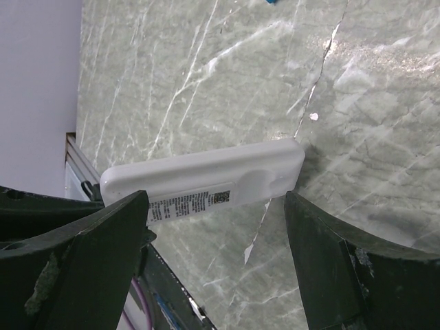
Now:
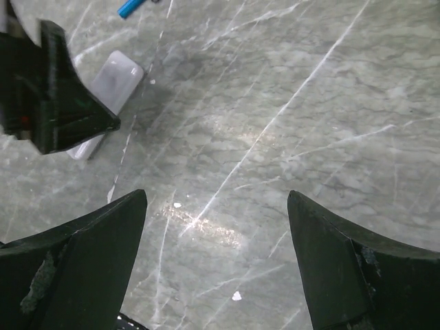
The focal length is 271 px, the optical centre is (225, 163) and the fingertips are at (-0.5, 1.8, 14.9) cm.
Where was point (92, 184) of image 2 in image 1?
[228, 231]
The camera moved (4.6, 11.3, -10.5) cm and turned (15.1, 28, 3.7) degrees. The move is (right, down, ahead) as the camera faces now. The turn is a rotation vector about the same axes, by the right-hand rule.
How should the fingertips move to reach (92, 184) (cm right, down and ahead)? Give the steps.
In image 1: (228, 231)
Lens distortion: small
Without the rotation = (228, 231) rotated by (-15.1, -28, -3.7) degrees = (84, 336)
Parallax in y = 336 − 184 = 152 px
Pixels from centre = 336 − 163 = 173 px
Depth = (focal length × move down − pixels from centre × move ahead) ÷ parallax = (271 × 11.3 − 173 × (-10.5)) ÷ 152 = (3062.3 − (-1816.5)) ÷ 152 = 4878.8 ÷ 152 = 32.1 cm
Right of the camera = (x − centre x) × depth ÷ focal length = (92 − 225) × 32.1 ÷ 271 = -15.8 cm
Down from the camera = (y − centre y) × depth ÷ focal length = (184 − 163) × 32.1 ÷ 271 = 2.5 cm
Offset = (right, down, depth) − fingertips = (-15.8, 2.5, 32.1) − (-0.5, 1.8, 14.9) = (-15.3, 0.7, 17.2) cm
Between the fingers? no
